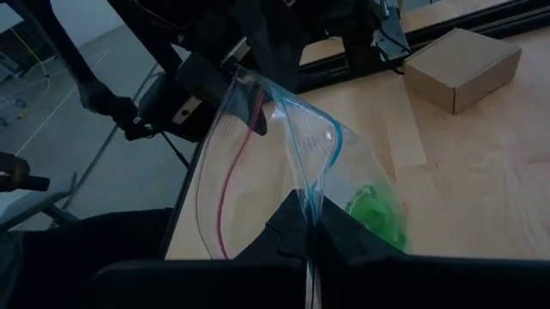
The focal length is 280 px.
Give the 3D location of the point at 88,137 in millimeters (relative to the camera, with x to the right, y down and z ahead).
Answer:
(-1906, -184, 2783)

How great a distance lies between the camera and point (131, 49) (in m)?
3.871

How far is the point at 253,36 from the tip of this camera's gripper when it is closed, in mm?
119

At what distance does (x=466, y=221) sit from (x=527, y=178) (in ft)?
0.285

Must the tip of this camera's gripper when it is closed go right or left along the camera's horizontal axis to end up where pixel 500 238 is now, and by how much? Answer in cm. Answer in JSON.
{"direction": "right", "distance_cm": 22.7}

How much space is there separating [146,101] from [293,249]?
205mm

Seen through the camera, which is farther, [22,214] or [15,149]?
[15,149]

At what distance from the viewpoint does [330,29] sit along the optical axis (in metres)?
0.476

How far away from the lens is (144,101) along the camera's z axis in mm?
226

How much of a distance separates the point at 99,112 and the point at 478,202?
78.1 centimetres

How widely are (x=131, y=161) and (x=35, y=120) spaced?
104.21 inches

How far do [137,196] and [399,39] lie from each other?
5.965 ft

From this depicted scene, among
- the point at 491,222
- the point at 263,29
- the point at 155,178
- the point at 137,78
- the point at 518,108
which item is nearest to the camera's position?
the point at 263,29

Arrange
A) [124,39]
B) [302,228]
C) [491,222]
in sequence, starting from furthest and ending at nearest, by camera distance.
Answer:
[124,39] → [491,222] → [302,228]

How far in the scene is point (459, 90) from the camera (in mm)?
375

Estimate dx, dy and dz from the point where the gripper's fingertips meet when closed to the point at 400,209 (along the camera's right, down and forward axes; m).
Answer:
(0.147, 0.050, 0.246)

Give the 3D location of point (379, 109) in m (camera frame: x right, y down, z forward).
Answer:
(0.175, -0.079, 0.474)

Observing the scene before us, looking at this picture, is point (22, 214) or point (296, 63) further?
point (22, 214)

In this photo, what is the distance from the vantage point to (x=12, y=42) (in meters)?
4.521

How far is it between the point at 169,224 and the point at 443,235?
43.5cm

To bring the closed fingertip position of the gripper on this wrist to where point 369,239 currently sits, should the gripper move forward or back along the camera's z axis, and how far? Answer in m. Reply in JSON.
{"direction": "back", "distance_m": 0.044}

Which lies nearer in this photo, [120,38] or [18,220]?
[18,220]

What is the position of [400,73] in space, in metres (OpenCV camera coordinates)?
(0.223, -0.150, 0.501)

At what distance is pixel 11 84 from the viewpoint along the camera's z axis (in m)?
5.098

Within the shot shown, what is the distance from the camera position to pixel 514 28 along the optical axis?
1.460ft

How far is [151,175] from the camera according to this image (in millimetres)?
1913

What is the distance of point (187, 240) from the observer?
1.532 ft
